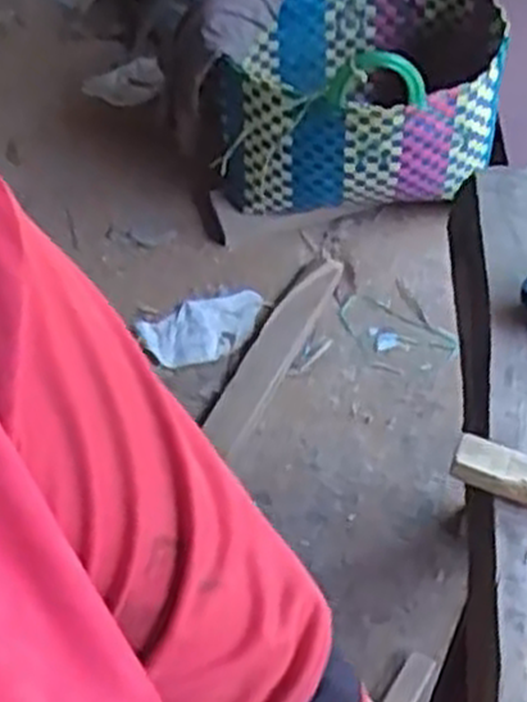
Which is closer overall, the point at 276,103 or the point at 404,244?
the point at 276,103

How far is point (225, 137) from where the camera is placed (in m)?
1.70

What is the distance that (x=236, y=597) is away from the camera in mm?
305

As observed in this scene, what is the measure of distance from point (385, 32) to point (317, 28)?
12.2 centimetres

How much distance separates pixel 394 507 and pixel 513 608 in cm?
88.1

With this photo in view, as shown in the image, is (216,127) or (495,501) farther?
(216,127)

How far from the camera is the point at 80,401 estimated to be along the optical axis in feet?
0.80

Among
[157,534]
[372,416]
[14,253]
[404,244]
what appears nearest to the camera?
[14,253]

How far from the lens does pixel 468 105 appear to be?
59.54 inches

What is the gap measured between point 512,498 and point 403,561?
2.774 ft

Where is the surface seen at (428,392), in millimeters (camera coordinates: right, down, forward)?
(268, 66, 1557)

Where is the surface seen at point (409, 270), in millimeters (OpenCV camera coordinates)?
(269, -148, 1776)

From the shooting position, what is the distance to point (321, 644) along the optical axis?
1.101 ft

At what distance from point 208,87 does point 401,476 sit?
2.329 ft

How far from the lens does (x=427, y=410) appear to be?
5.065 ft

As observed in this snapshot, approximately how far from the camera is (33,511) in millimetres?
224

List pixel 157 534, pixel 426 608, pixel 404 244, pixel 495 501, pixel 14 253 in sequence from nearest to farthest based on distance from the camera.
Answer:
pixel 14 253 < pixel 157 534 < pixel 495 501 < pixel 426 608 < pixel 404 244

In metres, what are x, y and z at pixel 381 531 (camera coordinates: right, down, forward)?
(0.182, 0.278, 1.481)

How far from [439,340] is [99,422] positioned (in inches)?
55.58

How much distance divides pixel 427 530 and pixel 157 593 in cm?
122.3

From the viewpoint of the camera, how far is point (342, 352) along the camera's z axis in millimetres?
1632

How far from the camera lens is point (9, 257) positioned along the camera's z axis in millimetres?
225

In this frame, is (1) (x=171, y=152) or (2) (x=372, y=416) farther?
(1) (x=171, y=152)
